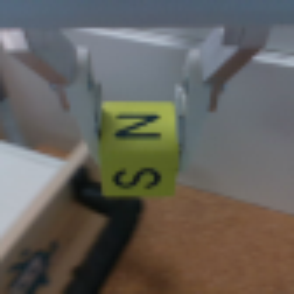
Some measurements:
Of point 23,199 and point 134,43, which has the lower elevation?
point 23,199

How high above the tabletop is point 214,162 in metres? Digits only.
0.068

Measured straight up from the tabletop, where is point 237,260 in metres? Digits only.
0.000

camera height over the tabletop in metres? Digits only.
0.466

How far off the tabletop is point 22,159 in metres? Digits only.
0.114

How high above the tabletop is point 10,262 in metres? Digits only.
0.165

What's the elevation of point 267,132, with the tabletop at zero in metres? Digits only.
0.145

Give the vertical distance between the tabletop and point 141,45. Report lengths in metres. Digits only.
0.231

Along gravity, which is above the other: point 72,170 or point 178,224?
point 72,170

